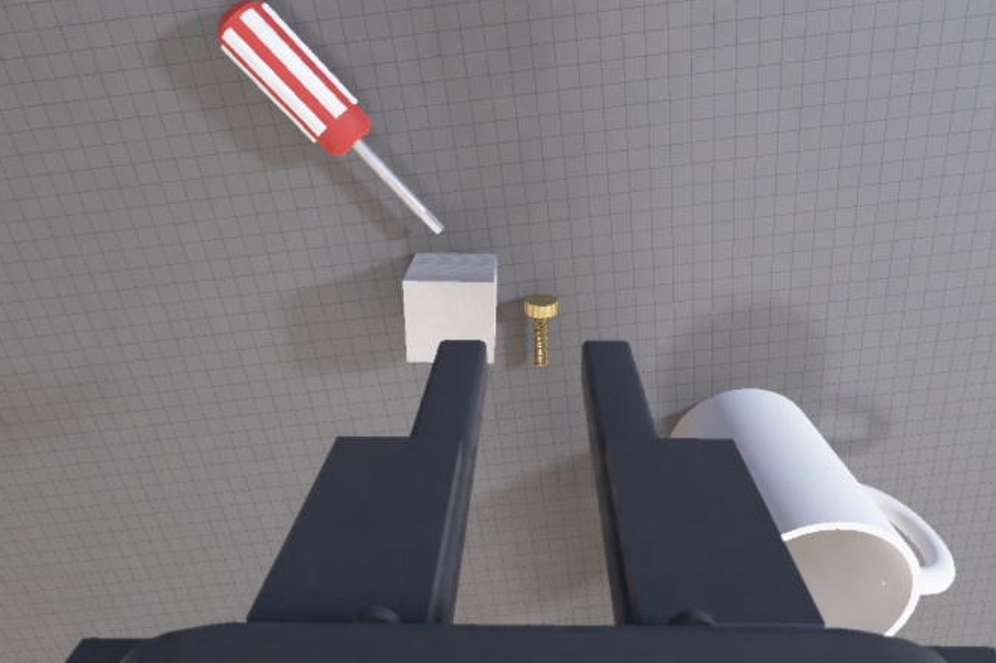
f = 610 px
Q1. Calculate the end-effector-frame translation, excluding approach, that aligns the gripper with the screwdriver. Use centimeters. Answer in a sentence.
A1. For the TCP to aim directly at the screwdriver, the required in-plane correction is 8.2 cm left and 6.0 cm up.

Q2. Compute the lateral displacement of the point at x=27, y=296 from the center of the fingertips. Use centimeters. Answer in a sentence.
A2. Compared with the fingertips, the point at x=27, y=296 sits off to the side by 22.3 cm left.

Q3. Before grasping the mug, what lateral and vertical alignment move is needed (centimeters)? Answer in a sentence.
A3. Aiming the tool tip at the mug without moving forward requires 10.7 cm right and 7.8 cm down.

Q4. In your own frame, how far and which ways do you need to move to touch the point at x=197, y=619 (centimeters)? Answer in a sentence.
A4. Reaching the point at x=197, y=619 means the fingers travel 18.9 cm left, 22.5 cm down and 10.6 cm forward.

Q5. Estimate the left/right move needed to align the gripper with the block. Use centimeters. Answer in a sentence.
A5. The arm's lateral step to align the jaws with the block is 3.3 cm left.

Q6. Check whether the end effector's approach axis comes within 1 cm of the bolt.
A6. no

Q7. Ignoring left-right and up-down, how far ahead of the fingers along the tool axis is the screwdriver (centimeters)? Answer in a sentence.
A7. The gripper's remaining advance to be level with the screwdriver is 9.0 cm.

Q8. Robot self-check: advance 10 cm in gripper direction; still short of the block?
A8. no

